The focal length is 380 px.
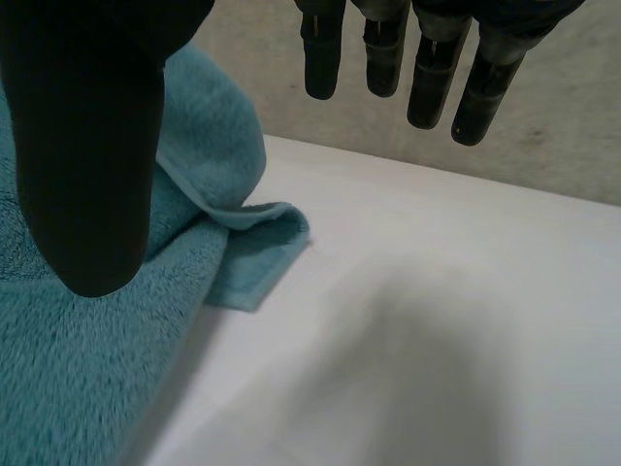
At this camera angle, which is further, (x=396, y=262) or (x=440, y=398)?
(x=396, y=262)

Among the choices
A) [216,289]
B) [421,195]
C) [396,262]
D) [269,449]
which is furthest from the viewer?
[421,195]

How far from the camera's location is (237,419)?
163mm

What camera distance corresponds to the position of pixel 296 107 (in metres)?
0.732

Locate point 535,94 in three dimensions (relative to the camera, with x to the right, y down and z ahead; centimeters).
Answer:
(31.2, -18.5, 51.8)

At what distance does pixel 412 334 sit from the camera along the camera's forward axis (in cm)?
22.1

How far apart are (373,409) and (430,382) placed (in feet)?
0.117

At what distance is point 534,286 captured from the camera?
11.08 inches

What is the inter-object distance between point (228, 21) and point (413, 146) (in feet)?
1.473

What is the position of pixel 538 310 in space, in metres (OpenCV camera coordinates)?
(0.154, 0.053, 0.252)

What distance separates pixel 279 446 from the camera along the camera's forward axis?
153mm

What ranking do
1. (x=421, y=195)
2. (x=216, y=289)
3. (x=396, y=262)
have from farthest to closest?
(x=421, y=195) → (x=396, y=262) → (x=216, y=289)

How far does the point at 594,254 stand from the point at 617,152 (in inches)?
9.21

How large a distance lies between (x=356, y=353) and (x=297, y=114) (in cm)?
60.7

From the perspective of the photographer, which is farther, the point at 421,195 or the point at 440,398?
the point at 421,195

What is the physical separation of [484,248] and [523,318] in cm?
10.7

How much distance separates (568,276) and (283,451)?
26.8cm

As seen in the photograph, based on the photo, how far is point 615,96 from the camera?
18.62 inches

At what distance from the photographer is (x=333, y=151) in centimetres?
67.8

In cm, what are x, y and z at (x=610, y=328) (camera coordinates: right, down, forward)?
(19.1, 6.2, 23.7)

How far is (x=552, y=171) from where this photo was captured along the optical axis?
533mm

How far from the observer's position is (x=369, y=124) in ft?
2.178
